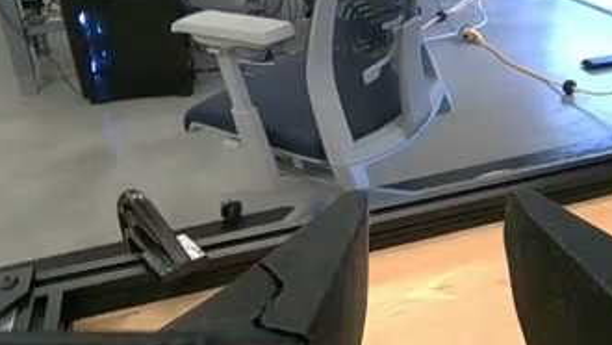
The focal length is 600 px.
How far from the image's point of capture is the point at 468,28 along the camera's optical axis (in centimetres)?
267.9

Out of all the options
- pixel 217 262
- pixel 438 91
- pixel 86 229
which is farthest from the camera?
pixel 86 229

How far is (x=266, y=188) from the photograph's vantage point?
1177 millimetres

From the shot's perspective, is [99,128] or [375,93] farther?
[99,128]

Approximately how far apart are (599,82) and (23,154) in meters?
2.081

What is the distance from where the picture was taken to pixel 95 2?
215.1 cm

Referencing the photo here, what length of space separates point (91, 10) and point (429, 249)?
2.085 m

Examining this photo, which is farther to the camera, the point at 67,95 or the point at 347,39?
the point at 67,95

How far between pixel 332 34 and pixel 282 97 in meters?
0.197

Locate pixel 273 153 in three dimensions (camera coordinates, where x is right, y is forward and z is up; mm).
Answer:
(-61, 1204, 40)

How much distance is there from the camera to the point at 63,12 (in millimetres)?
2166

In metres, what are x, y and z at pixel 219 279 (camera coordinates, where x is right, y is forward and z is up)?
(-0.046, 0.341, -0.057)

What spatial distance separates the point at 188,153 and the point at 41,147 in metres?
0.506

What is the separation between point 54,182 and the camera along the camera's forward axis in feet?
6.245

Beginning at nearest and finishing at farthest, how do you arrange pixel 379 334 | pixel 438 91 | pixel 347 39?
pixel 379 334
pixel 347 39
pixel 438 91

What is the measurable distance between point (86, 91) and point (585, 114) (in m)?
1.825

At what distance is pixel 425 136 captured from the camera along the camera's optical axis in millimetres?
1927

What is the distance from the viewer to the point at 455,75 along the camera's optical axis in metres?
2.350

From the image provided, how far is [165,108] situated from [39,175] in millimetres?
518

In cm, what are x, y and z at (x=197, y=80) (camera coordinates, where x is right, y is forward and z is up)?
(-42.6, 244.0, 37.0)

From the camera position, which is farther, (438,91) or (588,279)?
(438,91)

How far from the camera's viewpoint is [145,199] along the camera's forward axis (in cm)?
34.9

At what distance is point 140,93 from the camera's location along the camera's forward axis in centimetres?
234.1
